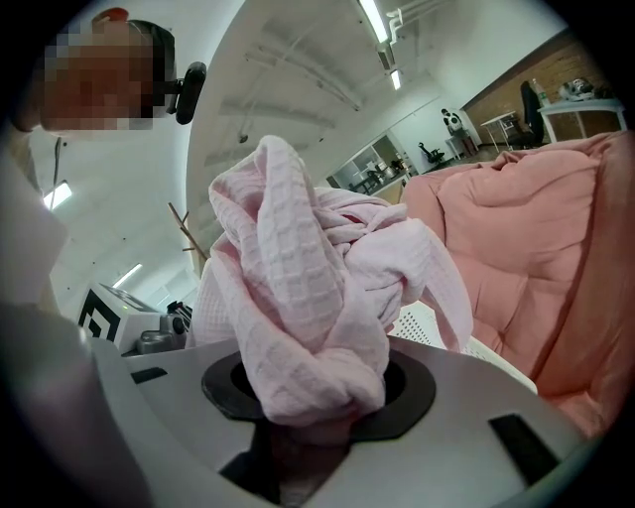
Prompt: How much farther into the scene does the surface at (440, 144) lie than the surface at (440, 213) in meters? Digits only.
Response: 2.963

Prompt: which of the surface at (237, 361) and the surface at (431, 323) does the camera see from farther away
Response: surface at (431, 323)

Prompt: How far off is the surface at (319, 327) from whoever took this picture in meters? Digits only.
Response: 0.065

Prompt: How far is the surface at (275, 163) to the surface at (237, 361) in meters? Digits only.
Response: 0.098

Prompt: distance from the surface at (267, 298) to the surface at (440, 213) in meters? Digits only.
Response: 0.472

